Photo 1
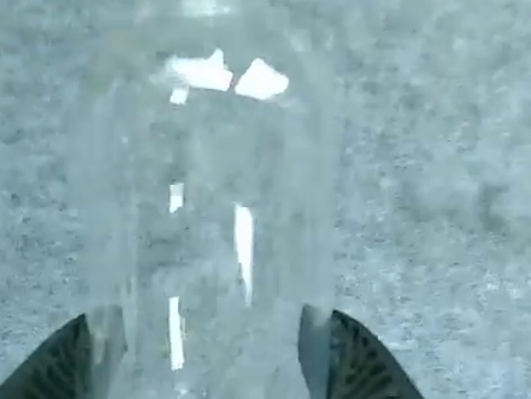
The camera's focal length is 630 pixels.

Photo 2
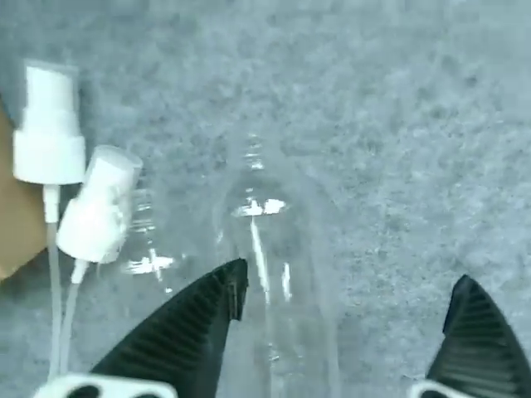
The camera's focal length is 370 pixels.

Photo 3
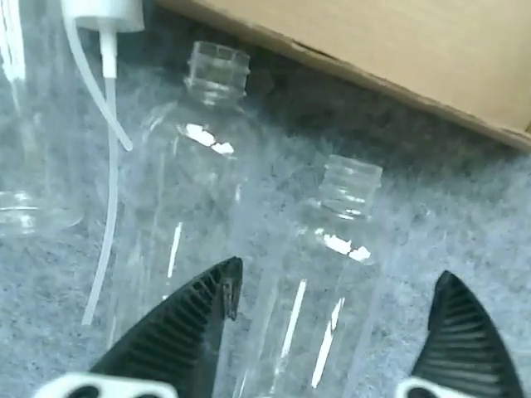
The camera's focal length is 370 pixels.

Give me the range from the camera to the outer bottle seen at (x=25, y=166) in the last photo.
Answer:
14.5 cm.
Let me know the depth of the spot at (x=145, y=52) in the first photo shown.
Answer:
16.4 cm.
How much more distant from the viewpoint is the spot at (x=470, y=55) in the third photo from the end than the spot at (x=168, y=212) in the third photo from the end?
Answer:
3.6 cm.
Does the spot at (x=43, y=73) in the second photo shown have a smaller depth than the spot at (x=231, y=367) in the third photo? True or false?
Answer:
True.
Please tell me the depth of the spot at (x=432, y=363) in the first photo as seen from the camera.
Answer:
20.1 cm.
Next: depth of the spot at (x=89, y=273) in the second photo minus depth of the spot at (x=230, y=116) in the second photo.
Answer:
2.3 cm.
